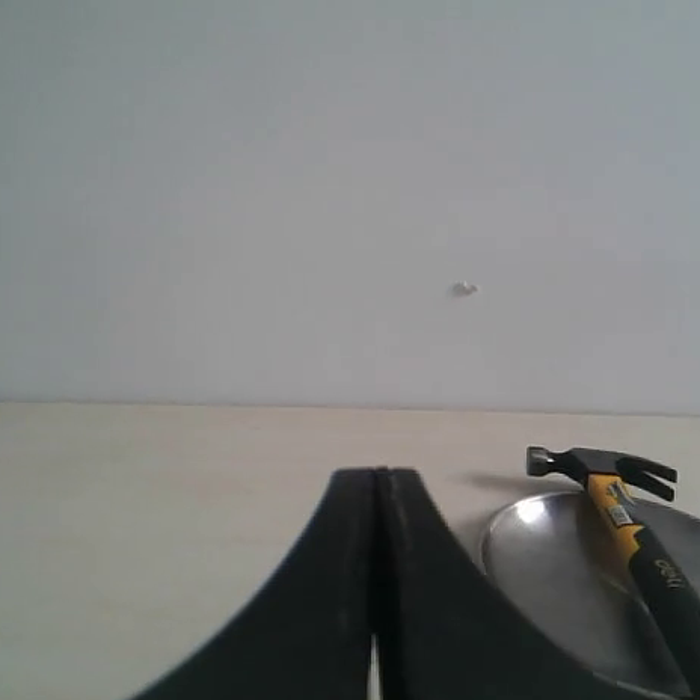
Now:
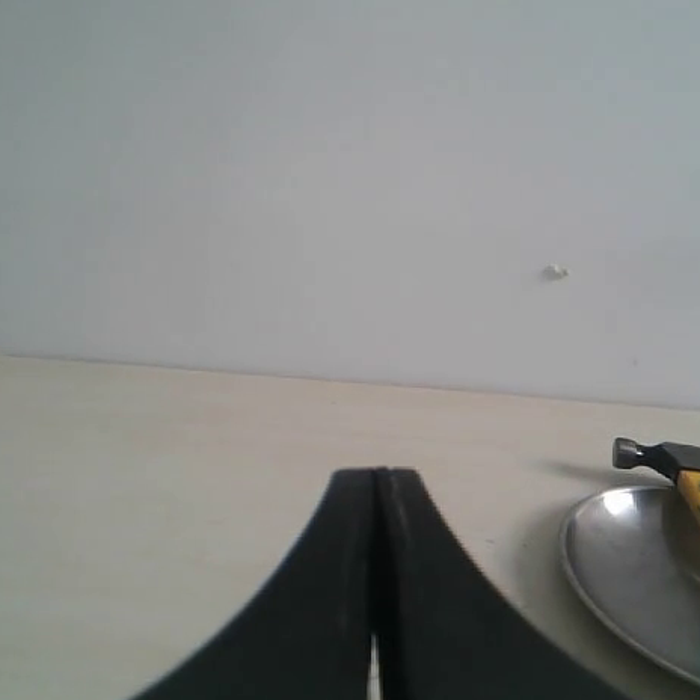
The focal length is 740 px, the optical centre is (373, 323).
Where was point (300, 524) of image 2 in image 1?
[219, 555]
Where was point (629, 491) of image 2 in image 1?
[542, 498]
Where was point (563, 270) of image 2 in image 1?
[472, 287]
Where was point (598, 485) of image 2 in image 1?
[512, 494]
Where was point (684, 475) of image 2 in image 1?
[592, 479]
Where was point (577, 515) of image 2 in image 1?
[493, 525]
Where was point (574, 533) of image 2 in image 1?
[490, 543]
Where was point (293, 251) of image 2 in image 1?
[203, 276]
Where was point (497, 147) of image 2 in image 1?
[401, 168]
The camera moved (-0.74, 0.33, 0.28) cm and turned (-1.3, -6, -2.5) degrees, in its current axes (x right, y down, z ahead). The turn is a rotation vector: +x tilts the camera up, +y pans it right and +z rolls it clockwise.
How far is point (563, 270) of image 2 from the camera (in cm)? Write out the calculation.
In image 1: (472, 287)
Lens distortion: small
With the camera's turn undone = (472, 287) rotated by (1.3, 6, 2.5) degrees = (554, 275)
Parallax in x = 554 - 563 = -9 px, too small to triangulate
Depth: about 66.0 cm
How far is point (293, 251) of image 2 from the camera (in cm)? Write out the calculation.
In image 1: (203, 276)
Lens distortion: small
With the camera's turn undone = (203, 276) rotated by (1.3, 6, 2.5) degrees = (285, 255)
Parallax in x = 285 - 293 = -8 px, too small to triangulate
Depth: about 66.4 cm
